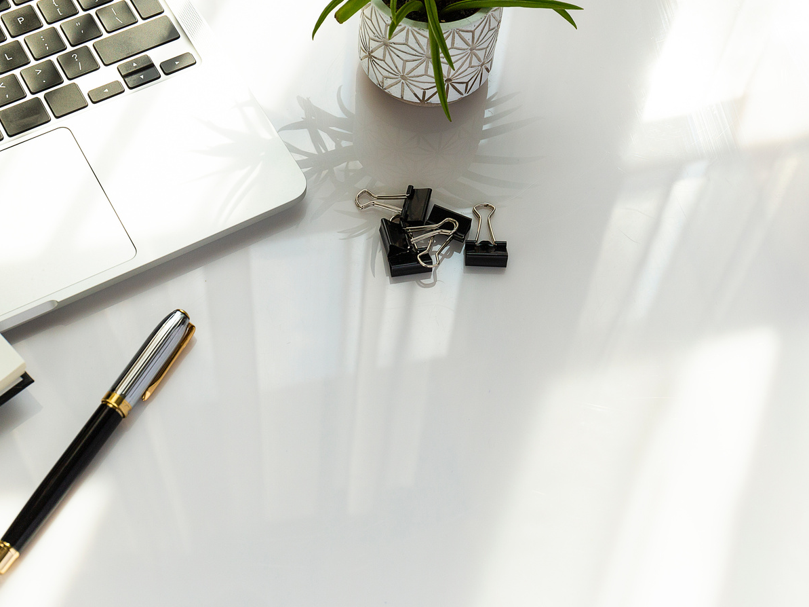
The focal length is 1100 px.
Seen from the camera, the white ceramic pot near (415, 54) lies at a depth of 51.6 cm.
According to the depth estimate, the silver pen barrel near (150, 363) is 48.1 cm from the camera.
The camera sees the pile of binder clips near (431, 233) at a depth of 51.3 cm.
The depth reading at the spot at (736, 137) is 56.0 cm.
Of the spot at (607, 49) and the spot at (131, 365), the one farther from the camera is the spot at (607, 49).
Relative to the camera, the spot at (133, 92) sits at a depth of 53.5 cm.
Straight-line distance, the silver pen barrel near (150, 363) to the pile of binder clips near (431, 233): 14.1 cm.
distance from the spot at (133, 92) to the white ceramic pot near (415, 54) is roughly 13.8 cm
